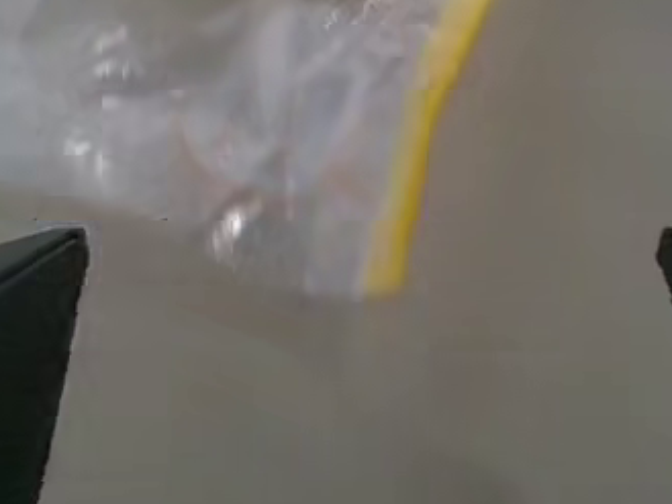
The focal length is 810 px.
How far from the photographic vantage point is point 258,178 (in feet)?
0.554

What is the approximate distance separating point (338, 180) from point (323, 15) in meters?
0.061

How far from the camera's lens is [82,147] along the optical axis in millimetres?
175

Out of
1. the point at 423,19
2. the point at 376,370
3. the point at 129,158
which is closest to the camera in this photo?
the point at 376,370

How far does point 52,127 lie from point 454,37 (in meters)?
0.100

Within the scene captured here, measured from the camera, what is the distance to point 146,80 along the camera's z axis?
190 millimetres

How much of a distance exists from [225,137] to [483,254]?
6.2 cm

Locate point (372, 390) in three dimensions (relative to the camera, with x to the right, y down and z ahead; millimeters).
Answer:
(6, 23, 139)

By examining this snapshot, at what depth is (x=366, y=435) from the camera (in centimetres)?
13.4

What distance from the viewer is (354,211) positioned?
163 mm

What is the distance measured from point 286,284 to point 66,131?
0.067m

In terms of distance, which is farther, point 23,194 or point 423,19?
point 423,19

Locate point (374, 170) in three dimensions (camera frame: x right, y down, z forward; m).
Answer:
(0.008, -0.017, 0.171)

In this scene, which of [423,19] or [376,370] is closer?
[376,370]

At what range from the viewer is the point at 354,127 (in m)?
0.180

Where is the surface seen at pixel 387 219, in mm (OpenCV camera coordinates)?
(10, -7, 163)

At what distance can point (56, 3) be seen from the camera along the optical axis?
0.210m

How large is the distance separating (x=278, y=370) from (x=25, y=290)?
0.066 metres

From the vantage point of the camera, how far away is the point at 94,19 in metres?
0.206

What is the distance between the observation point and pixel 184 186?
167mm

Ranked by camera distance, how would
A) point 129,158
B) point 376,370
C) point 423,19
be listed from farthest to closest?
1. point 423,19
2. point 129,158
3. point 376,370
